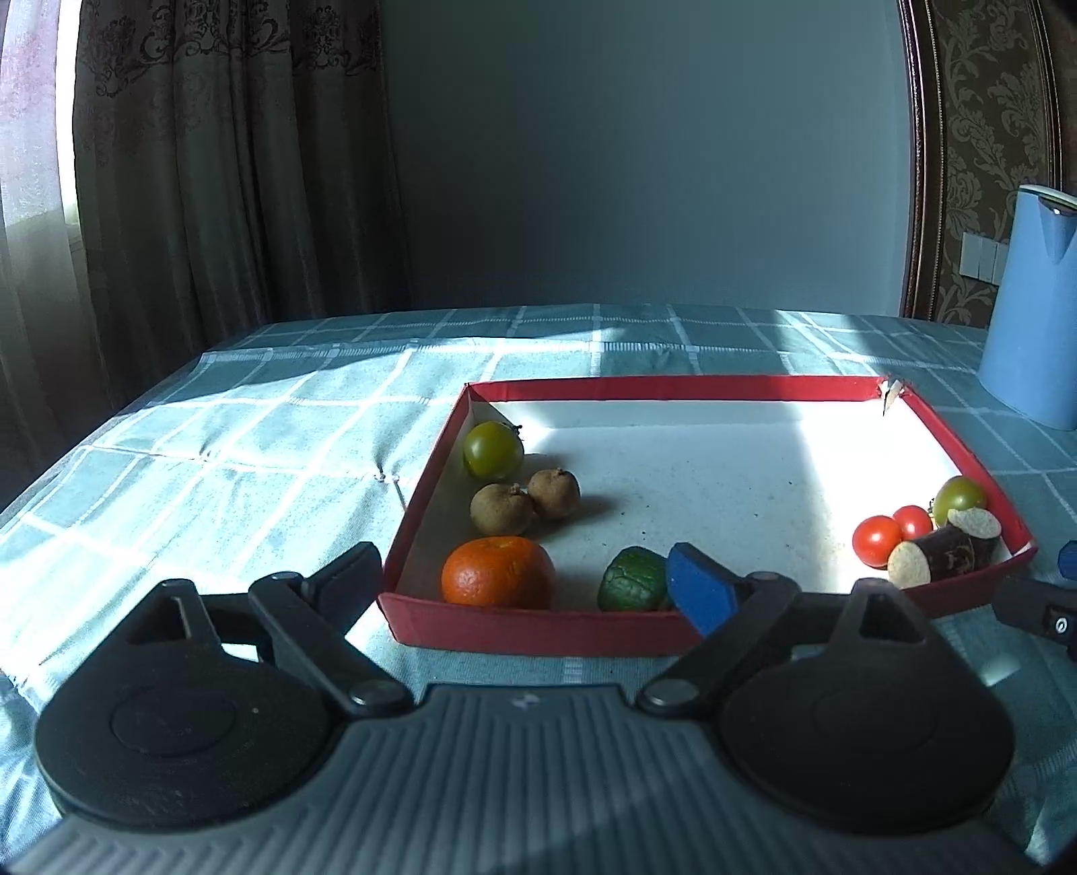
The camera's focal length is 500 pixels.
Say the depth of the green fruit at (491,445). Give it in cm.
It's 27.4 centimeters away.
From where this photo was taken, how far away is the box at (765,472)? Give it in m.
I'd say 0.274 meters.
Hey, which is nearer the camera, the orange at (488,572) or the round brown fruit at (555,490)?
The orange is in front.
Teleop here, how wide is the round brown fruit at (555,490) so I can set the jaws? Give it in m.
0.025 meters, roughly.
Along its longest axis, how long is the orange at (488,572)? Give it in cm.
4.3 centimeters.
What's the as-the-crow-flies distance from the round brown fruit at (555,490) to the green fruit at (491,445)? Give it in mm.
~49 millimeters
